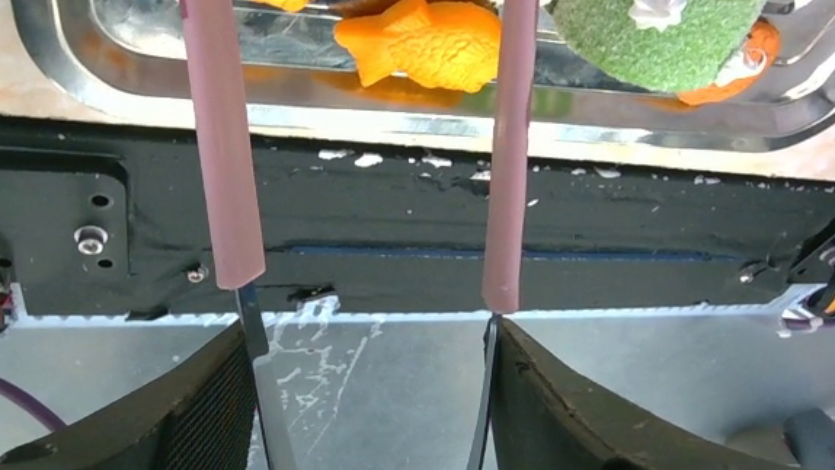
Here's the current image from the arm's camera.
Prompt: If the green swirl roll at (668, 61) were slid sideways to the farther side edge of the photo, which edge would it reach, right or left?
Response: left

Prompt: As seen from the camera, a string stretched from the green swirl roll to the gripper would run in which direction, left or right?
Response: left

